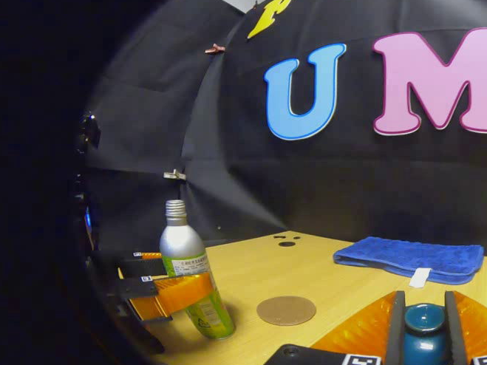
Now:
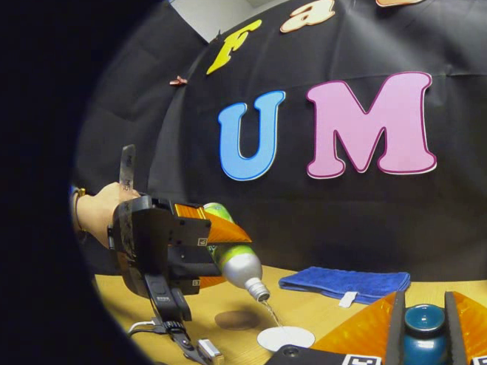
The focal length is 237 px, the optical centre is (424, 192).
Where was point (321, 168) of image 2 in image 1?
[391, 123]
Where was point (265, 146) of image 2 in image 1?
[322, 101]
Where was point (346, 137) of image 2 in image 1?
[422, 89]
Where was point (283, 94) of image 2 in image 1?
[343, 46]
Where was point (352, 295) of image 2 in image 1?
[425, 272]
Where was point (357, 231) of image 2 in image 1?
[429, 197]
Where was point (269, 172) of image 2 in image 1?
[327, 129]
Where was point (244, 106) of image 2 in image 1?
[296, 61]
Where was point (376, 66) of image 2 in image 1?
[452, 21]
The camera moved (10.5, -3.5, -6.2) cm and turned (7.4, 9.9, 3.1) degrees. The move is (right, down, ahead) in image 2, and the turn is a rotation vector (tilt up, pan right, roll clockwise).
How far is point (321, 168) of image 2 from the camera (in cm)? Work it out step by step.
Match in image 1: (391, 123)
Lens distortion: too large to triangulate
Depth by eye ≈ 62.9 cm
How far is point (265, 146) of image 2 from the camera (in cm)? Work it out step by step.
Match in image 1: (322, 101)
Lens distortion: too large to triangulate
Depth by eye ≈ 62.8 cm
